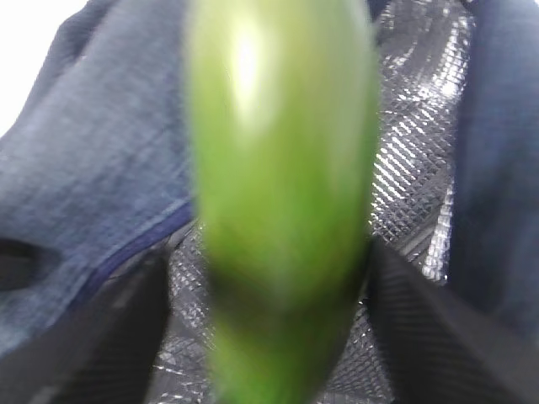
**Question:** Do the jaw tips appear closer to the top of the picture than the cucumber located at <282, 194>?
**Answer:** No.

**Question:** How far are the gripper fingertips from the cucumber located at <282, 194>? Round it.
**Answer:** Around 4cm to the cucumber located at <282, 194>.

